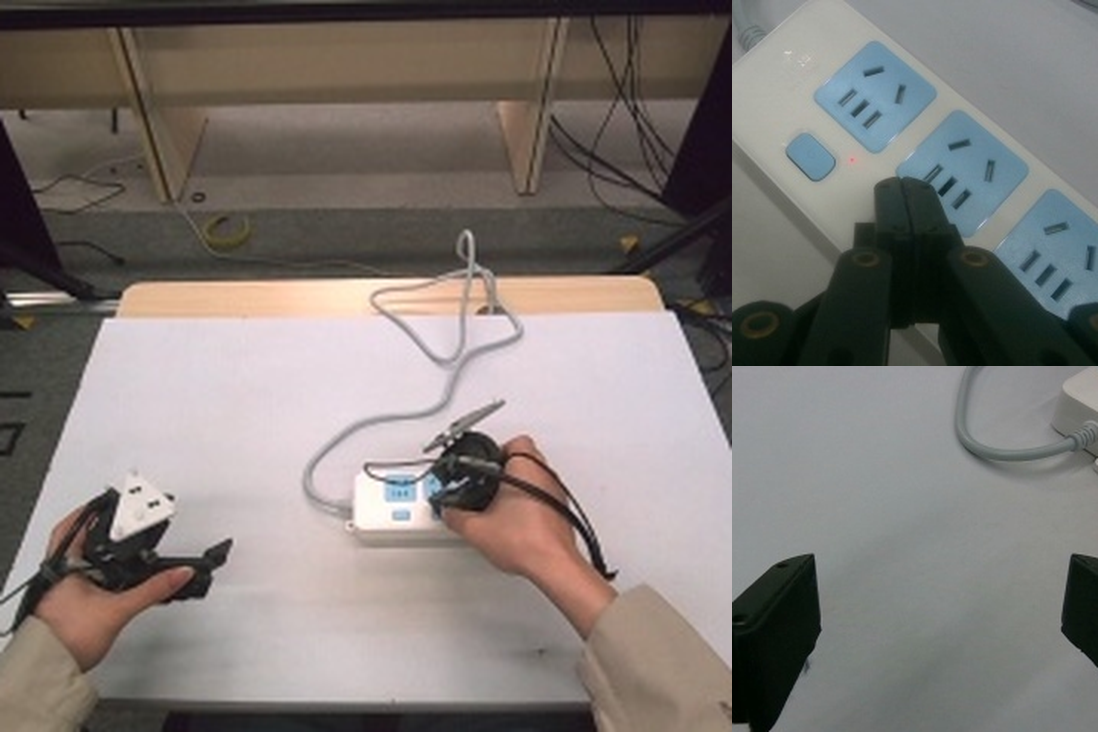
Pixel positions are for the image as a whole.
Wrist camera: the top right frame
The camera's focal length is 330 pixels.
Q: Tell me how wide the blue switch seen at column 810, row 157 is.
A: around 1.1 centimeters
Q: what depth is the blue switch seen at column 810, row 157 at
A: around 11.8 centimeters
